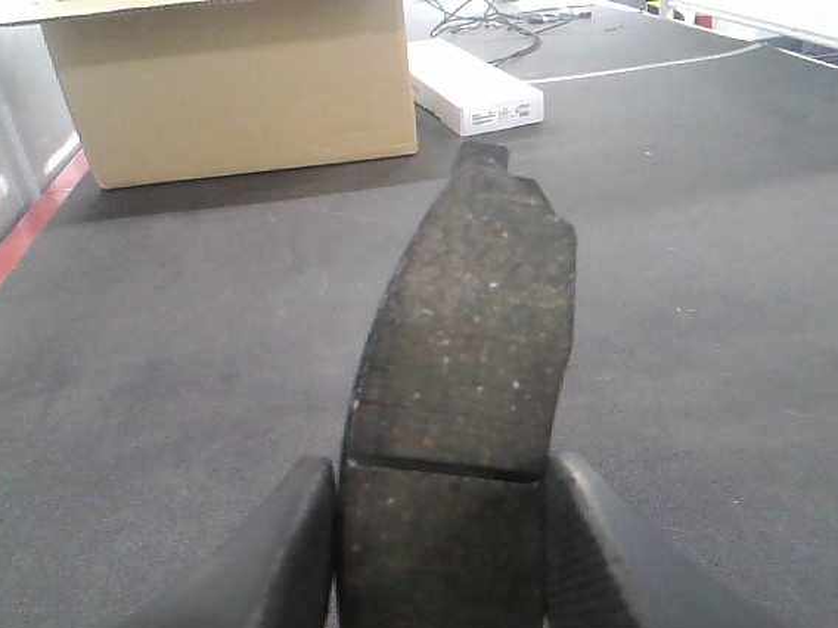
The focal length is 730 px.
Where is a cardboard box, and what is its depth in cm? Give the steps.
Location: (239, 80)
Opposite edges: (66, 97), (407, 59)
Size in pixels = sqrt((407 - 66)^2 + (97 - 59)^2) = 343 px
Physical size ≈ 43.2 cm
Distance = focal length * physical size / size in pixels = 730 * 43.2 / 343 = 91.9 cm
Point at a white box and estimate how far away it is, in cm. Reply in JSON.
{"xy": [475, 90], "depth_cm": 112.9}
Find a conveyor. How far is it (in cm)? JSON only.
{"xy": [756, 294], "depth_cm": 62.5}
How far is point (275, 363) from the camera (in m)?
0.594
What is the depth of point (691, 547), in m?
0.397
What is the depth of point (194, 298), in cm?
70.6
